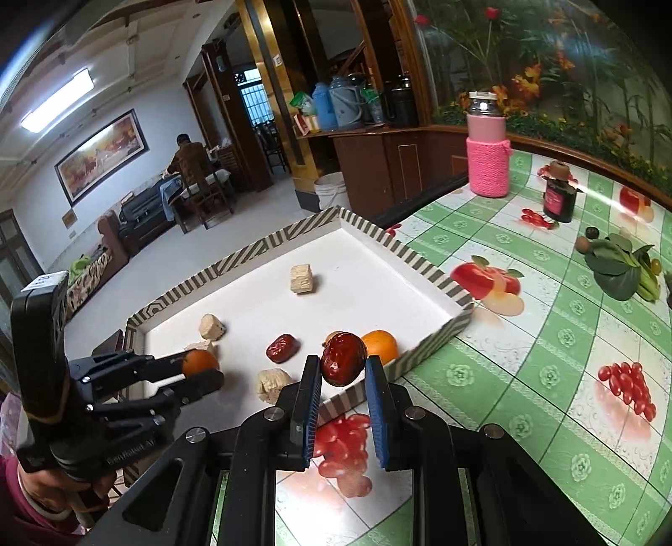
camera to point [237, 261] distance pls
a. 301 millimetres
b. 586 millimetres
a. 301 millimetres

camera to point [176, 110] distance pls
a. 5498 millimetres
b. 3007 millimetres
b. 3007 millimetres

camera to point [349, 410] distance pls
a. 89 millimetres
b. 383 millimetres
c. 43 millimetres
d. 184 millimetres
d. 184 millimetres

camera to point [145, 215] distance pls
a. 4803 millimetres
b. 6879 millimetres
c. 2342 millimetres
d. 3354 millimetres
d. 3354 millimetres

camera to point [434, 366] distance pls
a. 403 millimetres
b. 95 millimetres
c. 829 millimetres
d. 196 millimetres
d. 196 millimetres

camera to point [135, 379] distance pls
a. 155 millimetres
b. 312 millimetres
a. 155 millimetres

